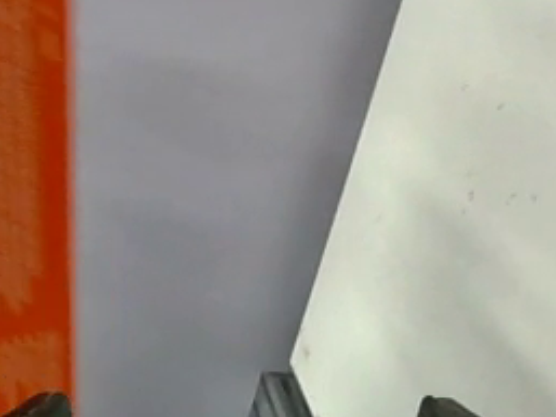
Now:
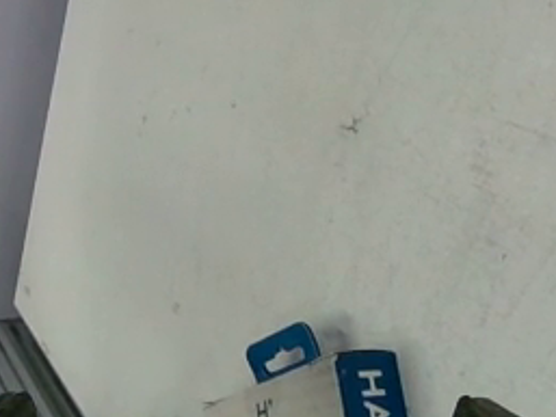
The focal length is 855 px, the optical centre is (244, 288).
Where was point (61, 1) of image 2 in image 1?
[380, 38]
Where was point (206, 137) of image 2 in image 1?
out of view
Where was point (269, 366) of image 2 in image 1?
out of view
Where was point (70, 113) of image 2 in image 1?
[378, 168]
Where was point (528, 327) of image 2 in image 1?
out of view
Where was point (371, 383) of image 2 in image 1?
out of view
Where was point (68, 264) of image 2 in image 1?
[356, 337]
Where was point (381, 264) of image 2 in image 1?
out of view
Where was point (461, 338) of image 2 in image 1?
out of view
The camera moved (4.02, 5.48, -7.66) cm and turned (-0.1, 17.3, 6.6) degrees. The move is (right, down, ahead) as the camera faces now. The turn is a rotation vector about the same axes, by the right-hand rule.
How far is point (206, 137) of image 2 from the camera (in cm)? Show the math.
Same point in image 1: out of view, so can't triangulate
Estimated depth: about 50.5 cm
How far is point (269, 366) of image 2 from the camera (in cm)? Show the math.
Same point in image 1: out of view, so can't triangulate
Estimated depth: about 41.6 cm
